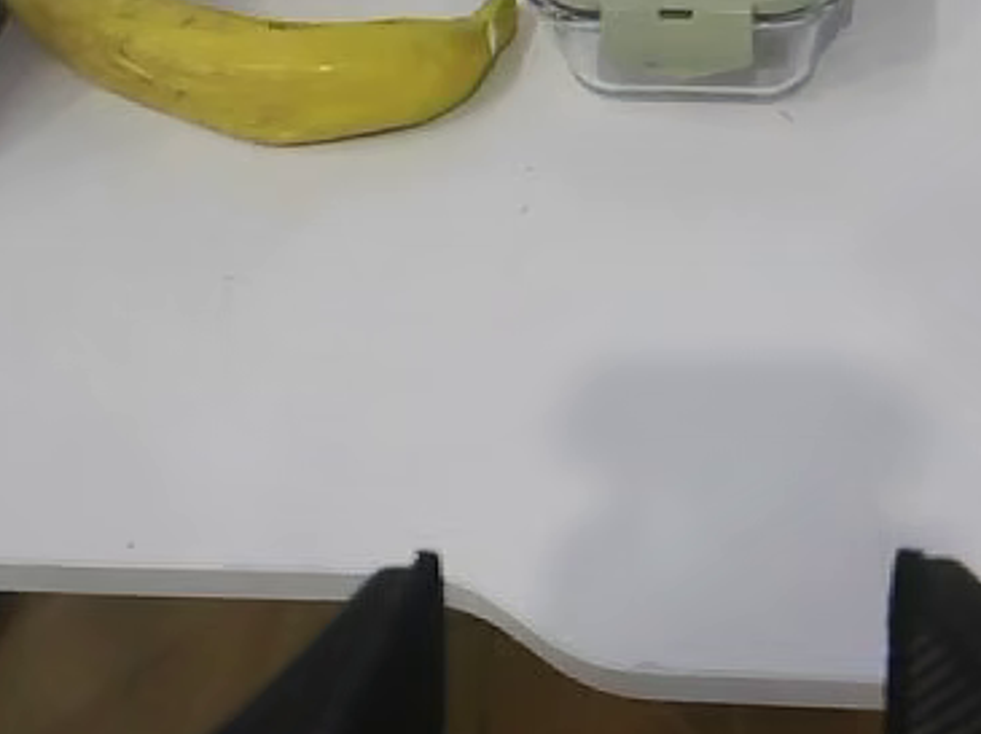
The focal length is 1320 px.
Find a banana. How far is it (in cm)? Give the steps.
Location: (248, 76)
Edges: (33, 33), (483, 76)
Apparent size = √((483 − 33)² + (76 − 33)²) = 452 px
Real size ≈ 15.6 cm
Depth = focal length × real size ÷ apparent size = 1320 × 15.6 ÷ 452 = 45.6 cm
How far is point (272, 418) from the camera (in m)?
0.38
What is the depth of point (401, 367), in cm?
38.8
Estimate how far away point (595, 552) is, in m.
0.35
